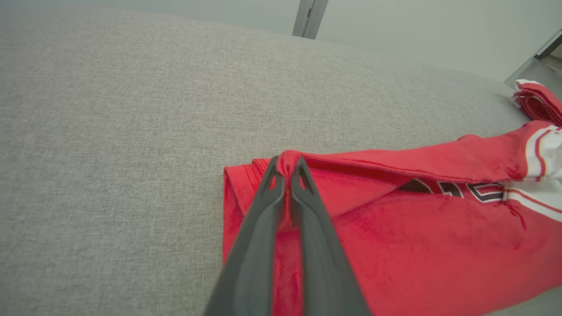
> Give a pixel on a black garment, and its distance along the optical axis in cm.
No black garment visible.
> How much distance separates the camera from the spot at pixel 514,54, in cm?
80.2 centimeters.
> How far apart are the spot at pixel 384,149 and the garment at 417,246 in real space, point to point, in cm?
9.4 centimeters.
